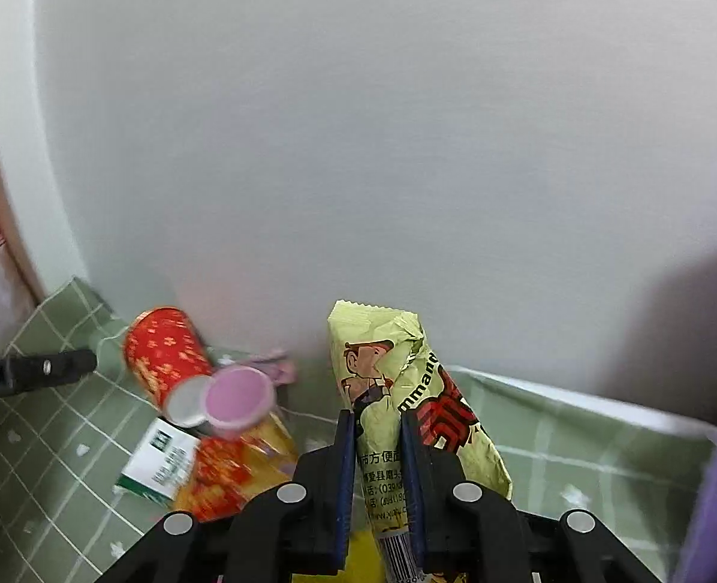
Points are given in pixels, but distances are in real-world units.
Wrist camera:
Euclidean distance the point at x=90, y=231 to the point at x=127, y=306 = 3.7 inches
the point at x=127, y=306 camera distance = 14.0 inches
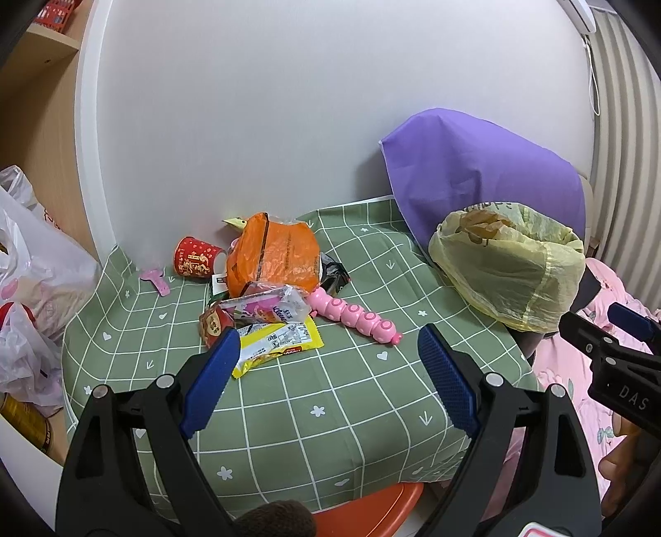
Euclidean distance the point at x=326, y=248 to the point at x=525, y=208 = 15.9 inches
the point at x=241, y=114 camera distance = 15.6 inches
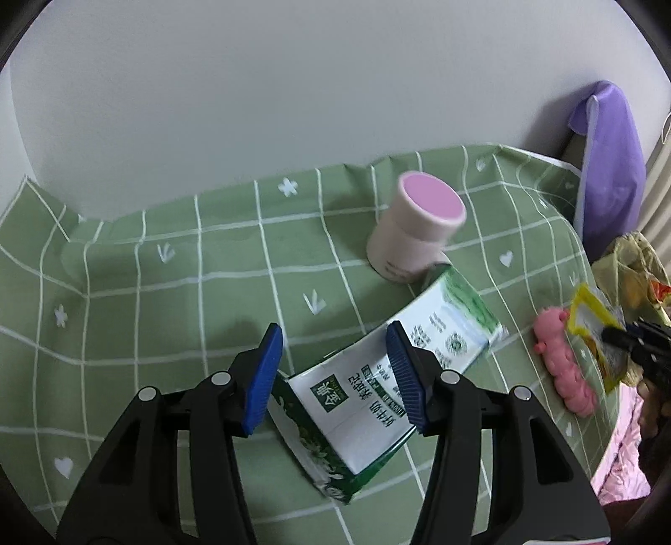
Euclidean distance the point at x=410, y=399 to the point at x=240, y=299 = 4.7 inches
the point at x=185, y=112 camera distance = 5.0 inches
